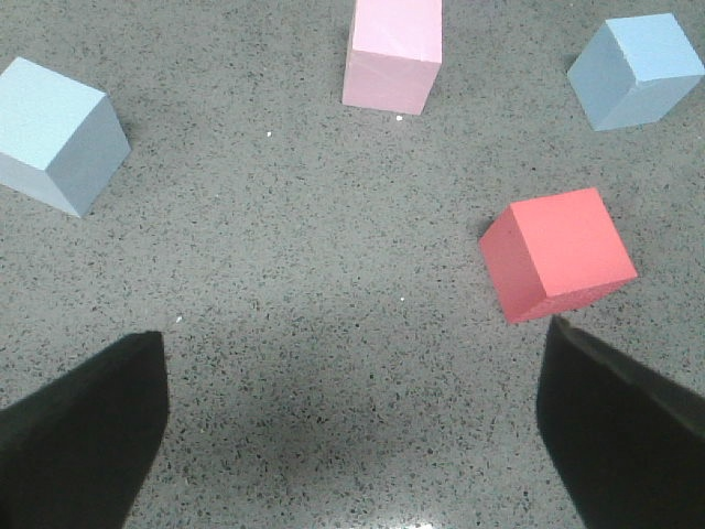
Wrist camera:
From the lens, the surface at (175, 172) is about 37.7 cm away.
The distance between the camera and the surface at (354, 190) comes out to 39.0 cm.
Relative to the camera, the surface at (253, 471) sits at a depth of 30.7 cm.
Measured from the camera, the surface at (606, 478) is 8.1 cm away.
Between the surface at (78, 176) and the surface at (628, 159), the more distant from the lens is the surface at (628, 159).
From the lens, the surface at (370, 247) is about 37.3 cm away.
